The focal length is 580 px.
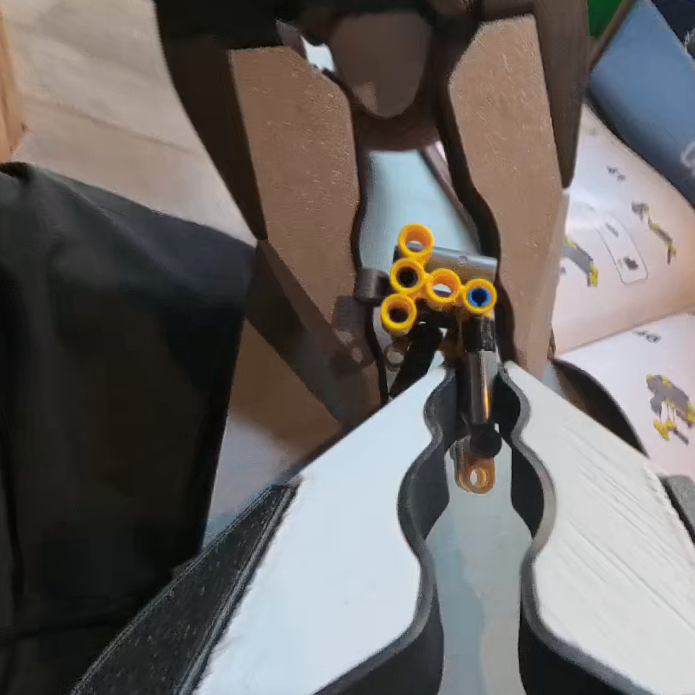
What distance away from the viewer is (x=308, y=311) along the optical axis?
158mm

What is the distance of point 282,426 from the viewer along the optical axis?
0.590ft

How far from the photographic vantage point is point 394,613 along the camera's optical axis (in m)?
0.070

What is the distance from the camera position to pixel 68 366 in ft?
0.911

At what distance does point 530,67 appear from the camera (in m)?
0.146

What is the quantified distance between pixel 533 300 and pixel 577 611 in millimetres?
100

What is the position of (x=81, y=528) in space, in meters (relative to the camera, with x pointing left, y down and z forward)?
(0.105, 0.077, 0.263)

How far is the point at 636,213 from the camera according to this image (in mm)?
268

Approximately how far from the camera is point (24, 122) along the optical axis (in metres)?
1.141

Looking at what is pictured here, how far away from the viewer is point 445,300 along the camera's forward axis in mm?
125

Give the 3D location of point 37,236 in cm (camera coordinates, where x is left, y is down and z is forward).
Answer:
(12.5, -4.3, 29.7)

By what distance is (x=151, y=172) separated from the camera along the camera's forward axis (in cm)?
116.2

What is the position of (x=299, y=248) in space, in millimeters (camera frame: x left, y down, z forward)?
(9, -23, 153)
